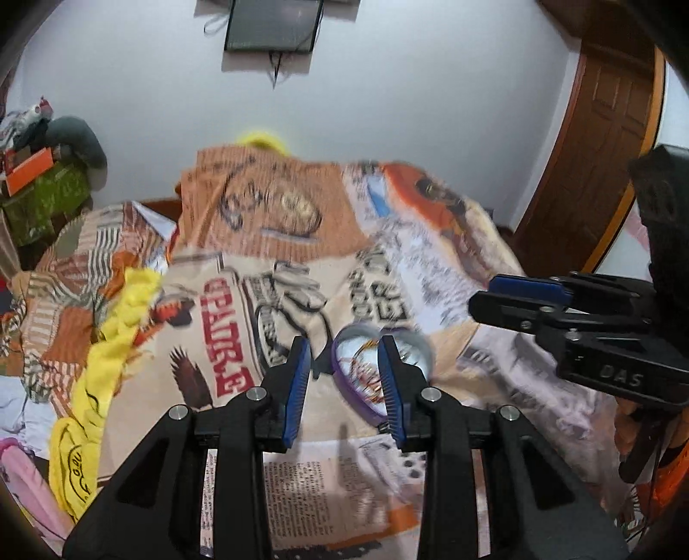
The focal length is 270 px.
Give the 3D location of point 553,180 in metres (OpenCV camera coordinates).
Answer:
(1.619, -0.756, 1.479)

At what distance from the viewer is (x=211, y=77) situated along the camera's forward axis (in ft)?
2.75

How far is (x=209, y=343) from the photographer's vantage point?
22.5 centimetres

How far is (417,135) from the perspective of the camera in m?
1.32

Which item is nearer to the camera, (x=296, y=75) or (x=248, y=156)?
(x=248, y=156)

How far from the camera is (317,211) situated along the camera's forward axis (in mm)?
559

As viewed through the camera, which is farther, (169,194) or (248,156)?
(169,194)

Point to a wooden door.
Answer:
(603, 129)

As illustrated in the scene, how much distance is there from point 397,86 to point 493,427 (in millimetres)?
1479

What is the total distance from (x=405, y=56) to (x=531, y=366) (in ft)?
4.71

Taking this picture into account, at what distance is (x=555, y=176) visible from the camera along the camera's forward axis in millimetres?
1452

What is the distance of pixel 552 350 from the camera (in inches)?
3.36

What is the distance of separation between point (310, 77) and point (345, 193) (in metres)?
0.81

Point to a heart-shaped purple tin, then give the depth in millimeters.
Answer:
(366, 407), 207 millimeters

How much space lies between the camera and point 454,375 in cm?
24.5

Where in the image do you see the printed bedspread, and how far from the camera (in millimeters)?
[259, 259], 431 millimeters

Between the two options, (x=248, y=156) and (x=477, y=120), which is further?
(x=477, y=120)

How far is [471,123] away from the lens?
130.9cm

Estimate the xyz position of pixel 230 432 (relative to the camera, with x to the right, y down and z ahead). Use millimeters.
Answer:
(-33, 44, 61)

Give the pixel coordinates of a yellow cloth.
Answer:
(108, 345)

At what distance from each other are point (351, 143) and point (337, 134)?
9.7 centimetres
